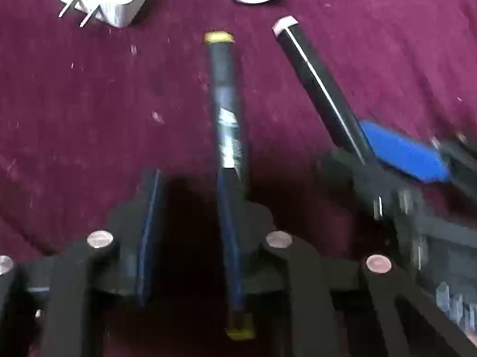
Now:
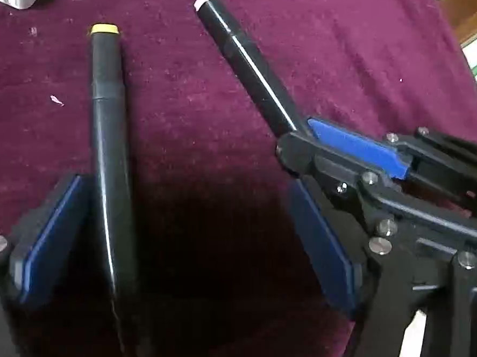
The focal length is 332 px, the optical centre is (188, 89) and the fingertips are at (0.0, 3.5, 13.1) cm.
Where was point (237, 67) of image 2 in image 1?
[310, 91]
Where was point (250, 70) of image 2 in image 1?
[321, 94]
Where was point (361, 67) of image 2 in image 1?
[425, 84]
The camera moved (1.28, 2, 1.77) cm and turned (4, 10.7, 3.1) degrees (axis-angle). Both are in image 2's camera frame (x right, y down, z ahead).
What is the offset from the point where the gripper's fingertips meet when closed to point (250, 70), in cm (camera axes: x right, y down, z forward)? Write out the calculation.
Match in image 1: (321, 94)
Lens distortion: small
Corrected for the turn = (321, 94) rotated by (-4, -10.7, -3.1) degrees = (254, 111)
Shift in y = 111 - 70 = 41 px
Pixels from centre = 111 - 89 = 22 px
Depth = (focal length * move down - pixels from centre * move ahead) / shift = (332 * 2 - 22 * 1.77) / 41 = (664 - 38.94) / 41 = 625.06 / 41 = 15.2 cm
Right of the camera = (x - centre x) * depth / focal length = (250 - 188) * 15.2 / 332 = 2.8 cm
Down from the camera = (y - centre y) * depth / focal length = (70 - 89) * 15.2 / 332 = -0.9 cm
Offset = (right, down, depth) - fingertips = (2.8, -0.9, 15.2) - (0.0, 3.5, 13.1) = (2.8, -4.4, 2.1) cm
Would closing now pinch that exact spot? no
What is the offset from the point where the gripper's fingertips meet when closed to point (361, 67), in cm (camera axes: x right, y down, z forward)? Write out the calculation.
Match in image 1: (425, 84)
Lens distortion: large, but it has little effect on this depth
Corrected for the turn = (425, 84) rotated by (-4, -10.7, -3.1) degrees = (342, 97)
Shift in y = 97 - 67 = 30 px
Pixels from centre = 97 - 89 = 8 px
Depth = (focal length * move down - pixels from centre * move ahead) / shift = (332 * 2 - 8 * 1.77) / 30 = (664 - 14.16) / 30 = 649.84 / 30 = 21.7 cm
Right of the camera ≈ 12.5 cm
Down from the camera ≈ -1.5 cm
Offset = (right, down, depth) - fingertips = (12.5, -1.5, 21.7) - (0.0, 3.5, 13.1) = (12.5, -5.0, 8.6) cm
Would closing now pinch that exact spot? no
